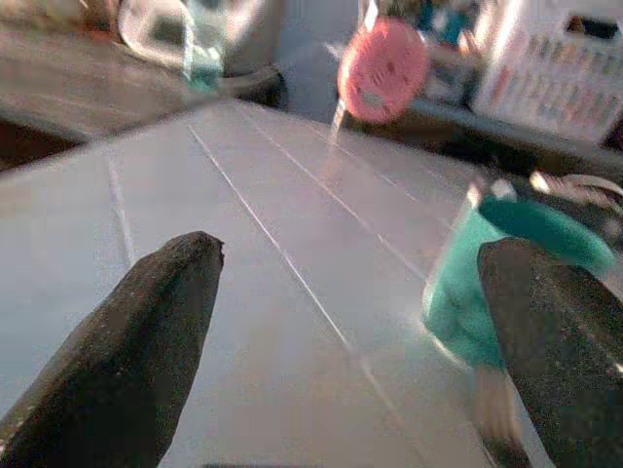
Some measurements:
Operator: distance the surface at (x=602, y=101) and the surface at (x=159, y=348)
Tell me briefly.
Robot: My estimate is 74.7 centimeters.
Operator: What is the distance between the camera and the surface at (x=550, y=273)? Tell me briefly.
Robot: It's roughly 7.6 centimeters from the lens.
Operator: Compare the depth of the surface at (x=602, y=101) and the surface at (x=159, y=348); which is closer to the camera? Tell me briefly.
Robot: That's the surface at (x=159, y=348).
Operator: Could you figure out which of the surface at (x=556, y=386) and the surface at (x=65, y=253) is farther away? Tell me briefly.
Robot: The surface at (x=65, y=253) is deeper.
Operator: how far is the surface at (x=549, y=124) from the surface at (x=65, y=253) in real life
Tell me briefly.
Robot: Somewhere around 68.9 centimeters.
